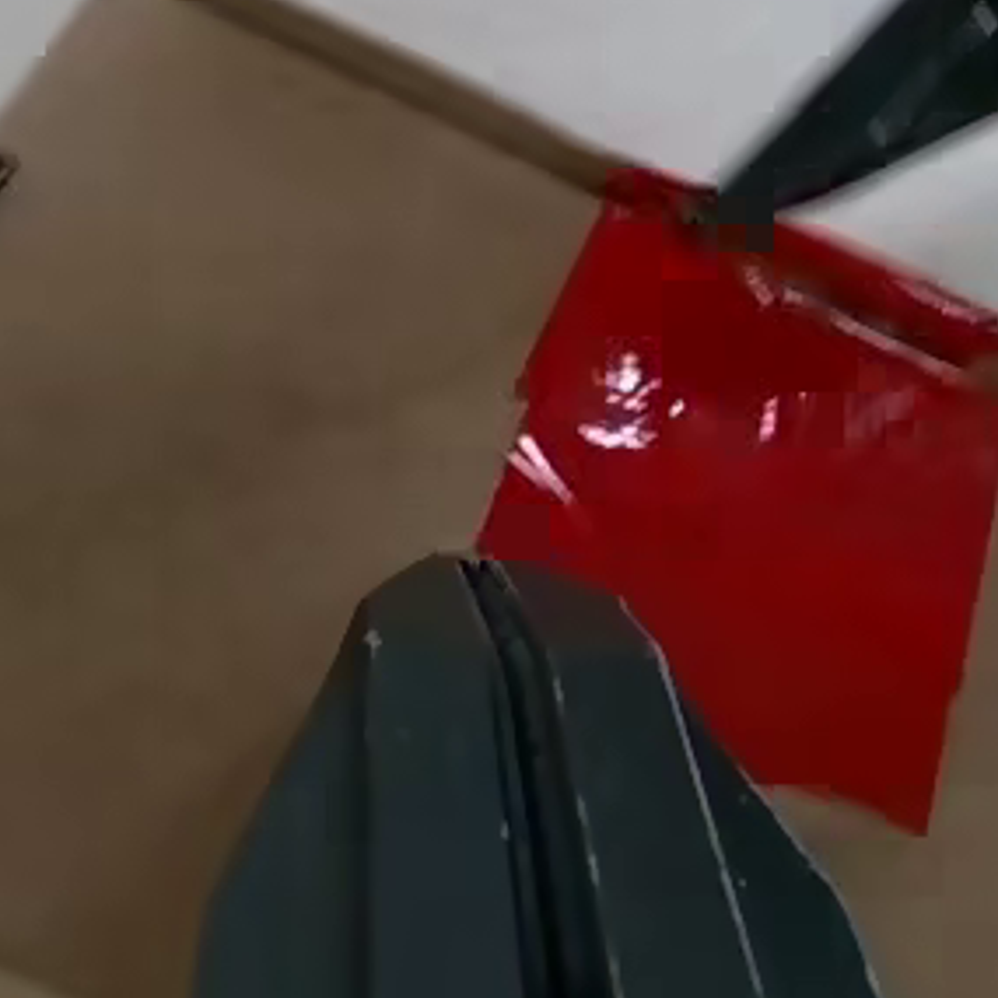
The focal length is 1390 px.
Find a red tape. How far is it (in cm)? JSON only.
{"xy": [772, 488], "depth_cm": 12.9}
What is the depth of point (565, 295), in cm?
13.4
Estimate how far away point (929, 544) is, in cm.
13.0
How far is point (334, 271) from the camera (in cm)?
12.9
